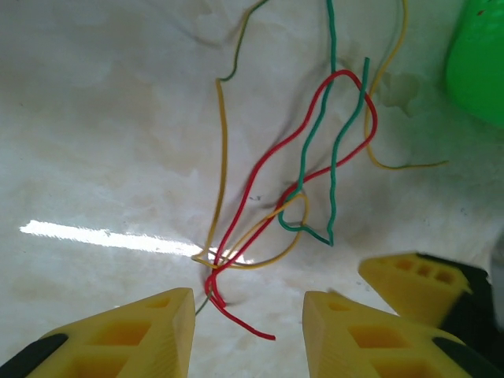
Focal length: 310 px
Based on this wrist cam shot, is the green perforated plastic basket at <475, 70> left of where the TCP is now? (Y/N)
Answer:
N.
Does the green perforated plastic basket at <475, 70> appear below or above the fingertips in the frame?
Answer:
Above.
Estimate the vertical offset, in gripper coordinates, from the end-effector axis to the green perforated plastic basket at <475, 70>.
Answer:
Up 5.5 cm.
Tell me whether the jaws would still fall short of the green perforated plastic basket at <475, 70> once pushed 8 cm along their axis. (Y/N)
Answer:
Y.
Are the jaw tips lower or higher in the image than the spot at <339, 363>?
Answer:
Higher.
